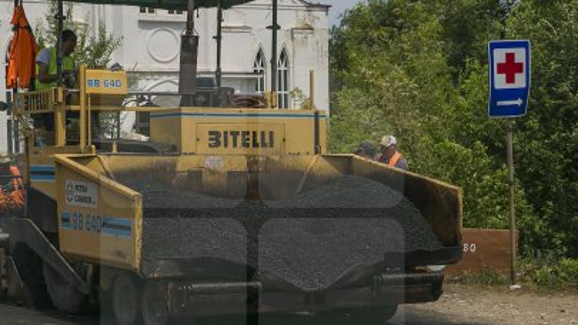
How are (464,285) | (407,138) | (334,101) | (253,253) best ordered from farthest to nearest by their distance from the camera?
(334,101) > (407,138) > (464,285) > (253,253)

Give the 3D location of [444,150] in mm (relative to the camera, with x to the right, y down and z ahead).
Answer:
(2048, -158, 16742)

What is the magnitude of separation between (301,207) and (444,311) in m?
2.36

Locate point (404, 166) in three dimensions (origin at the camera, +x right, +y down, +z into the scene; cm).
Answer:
(129, 4, 1412)

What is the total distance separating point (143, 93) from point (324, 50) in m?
34.0

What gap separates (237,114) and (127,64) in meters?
29.0

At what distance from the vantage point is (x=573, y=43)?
17716 millimetres

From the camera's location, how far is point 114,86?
11.1m

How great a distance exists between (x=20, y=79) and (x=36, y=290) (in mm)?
2018

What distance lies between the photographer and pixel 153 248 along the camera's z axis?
376 inches

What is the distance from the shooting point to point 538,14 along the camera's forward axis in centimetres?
1927

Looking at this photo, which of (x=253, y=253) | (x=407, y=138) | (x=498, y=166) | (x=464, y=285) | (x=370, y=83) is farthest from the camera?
(x=370, y=83)

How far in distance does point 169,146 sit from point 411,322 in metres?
2.65

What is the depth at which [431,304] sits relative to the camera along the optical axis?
12.4 m

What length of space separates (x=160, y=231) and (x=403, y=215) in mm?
2354

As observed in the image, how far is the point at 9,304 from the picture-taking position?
40.8 feet

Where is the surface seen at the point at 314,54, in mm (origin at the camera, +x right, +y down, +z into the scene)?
(904, -3805, 44921)

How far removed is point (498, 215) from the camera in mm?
16163

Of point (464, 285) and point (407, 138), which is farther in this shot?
point (407, 138)

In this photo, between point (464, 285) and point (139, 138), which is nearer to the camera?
point (139, 138)

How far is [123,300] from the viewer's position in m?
10.4

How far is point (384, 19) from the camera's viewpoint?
217ft

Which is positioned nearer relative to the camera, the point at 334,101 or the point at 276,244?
the point at 276,244
